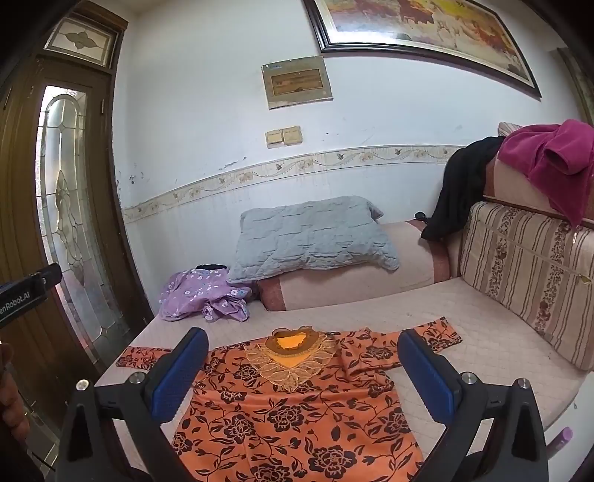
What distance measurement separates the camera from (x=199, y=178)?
1.018 metres

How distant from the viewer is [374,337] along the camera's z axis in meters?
0.559

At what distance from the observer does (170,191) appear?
3.358ft

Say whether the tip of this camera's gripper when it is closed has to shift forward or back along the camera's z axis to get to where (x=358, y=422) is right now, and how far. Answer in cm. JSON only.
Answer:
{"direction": "forward", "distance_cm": 19.4}

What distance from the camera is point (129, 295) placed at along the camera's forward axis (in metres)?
1.018

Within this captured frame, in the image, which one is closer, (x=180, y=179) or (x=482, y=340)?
(x=482, y=340)

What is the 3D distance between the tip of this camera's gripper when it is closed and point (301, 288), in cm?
72.3

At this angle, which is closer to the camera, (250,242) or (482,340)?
(482,340)

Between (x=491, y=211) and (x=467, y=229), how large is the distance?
0.145 metres

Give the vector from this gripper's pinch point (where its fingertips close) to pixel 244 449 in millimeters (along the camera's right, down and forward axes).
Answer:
(-97, 293, 149)

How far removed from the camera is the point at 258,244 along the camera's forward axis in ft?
2.707

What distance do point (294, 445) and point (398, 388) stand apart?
24.4 centimetres

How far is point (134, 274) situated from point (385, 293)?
1.337 metres

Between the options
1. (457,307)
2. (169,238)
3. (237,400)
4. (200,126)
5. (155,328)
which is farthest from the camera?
(169,238)

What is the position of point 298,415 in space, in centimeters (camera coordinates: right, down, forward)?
(-0.2, 30.1, 36.0)

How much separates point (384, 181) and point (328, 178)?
0.948ft

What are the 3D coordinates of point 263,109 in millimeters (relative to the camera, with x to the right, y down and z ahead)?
(-180, -750, 944)

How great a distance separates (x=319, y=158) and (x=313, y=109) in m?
0.269

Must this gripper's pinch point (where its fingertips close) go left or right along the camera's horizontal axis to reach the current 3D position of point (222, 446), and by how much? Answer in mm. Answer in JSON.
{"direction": "left", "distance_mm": 141}

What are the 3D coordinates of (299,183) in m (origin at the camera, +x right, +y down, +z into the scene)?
(-0.002, -0.361, 1.045)

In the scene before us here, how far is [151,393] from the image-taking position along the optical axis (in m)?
0.061

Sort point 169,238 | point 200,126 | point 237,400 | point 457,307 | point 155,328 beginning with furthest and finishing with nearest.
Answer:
point 169,238, point 200,126, point 155,328, point 457,307, point 237,400

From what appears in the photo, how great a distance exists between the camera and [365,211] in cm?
86.4

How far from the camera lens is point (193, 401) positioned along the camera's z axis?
0.399 metres

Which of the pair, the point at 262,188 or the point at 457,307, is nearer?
the point at 457,307

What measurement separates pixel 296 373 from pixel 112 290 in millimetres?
1084

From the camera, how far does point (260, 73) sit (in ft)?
2.898
